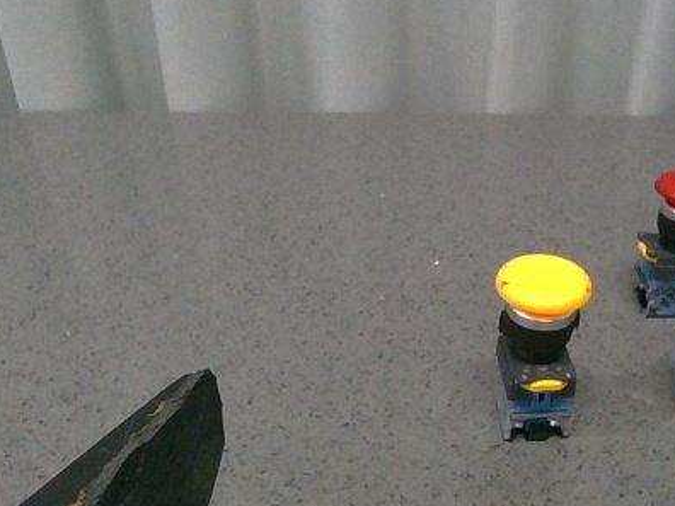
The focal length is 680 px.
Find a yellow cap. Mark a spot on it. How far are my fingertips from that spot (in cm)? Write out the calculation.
Where the fingertips would meet: pixel (485, 386), depth: about 10.2 cm
Yellow cap: pixel (546, 285), depth: about 27.1 cm
Ahead = object depth - fingertip depth = 27.1 - 10.2 = 16.9 cm
Right of the fingertips: about 3.9 cm
Down from the fingertips: about -0.5 cm
Distance = sqrt(ahead^2 + right^2 + down^2) = sqrt(16.9^2 + 3.9^2 + (-0.5)^2) = 17.4 cm
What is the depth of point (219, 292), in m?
0.400
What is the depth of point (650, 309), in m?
0.378
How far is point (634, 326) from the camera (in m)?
0.372
